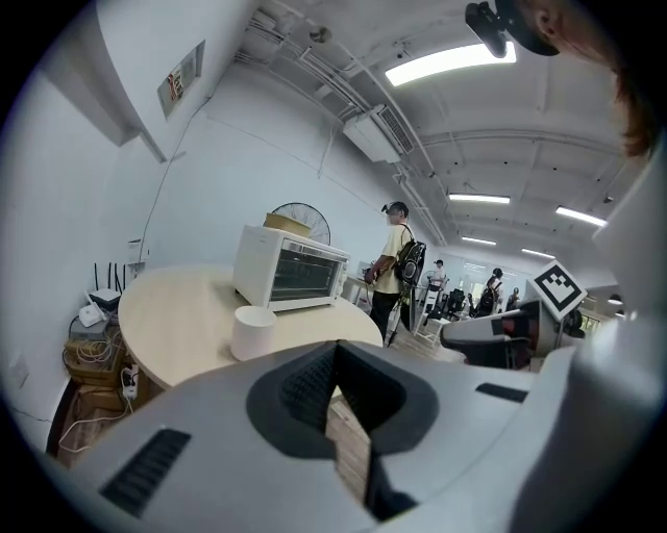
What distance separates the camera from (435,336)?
2.368 meters

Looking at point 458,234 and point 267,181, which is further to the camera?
point 458,234

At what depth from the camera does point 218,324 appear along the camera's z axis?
0.331 meters

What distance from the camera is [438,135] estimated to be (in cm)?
181.7

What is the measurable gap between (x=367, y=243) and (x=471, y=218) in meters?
3.935

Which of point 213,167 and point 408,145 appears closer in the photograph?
point 213,167

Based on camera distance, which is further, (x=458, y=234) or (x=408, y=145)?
(x=458, y=234)

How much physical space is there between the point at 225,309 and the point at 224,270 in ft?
1.589

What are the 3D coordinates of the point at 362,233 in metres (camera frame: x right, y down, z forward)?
(0.535, -0.625, 2.902)

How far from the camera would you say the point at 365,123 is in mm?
1650

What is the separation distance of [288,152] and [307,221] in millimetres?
1015

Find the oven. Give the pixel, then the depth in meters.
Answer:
[288, 272], 0.495 meters

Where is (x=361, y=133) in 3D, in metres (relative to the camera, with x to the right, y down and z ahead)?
(0.397, -1.941, 1.869)

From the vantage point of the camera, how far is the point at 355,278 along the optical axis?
1.877 metres

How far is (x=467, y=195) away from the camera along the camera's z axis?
2355 millimetres

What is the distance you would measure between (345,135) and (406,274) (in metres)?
2.458

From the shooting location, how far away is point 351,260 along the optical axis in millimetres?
2850

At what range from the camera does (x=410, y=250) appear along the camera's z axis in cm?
131.5
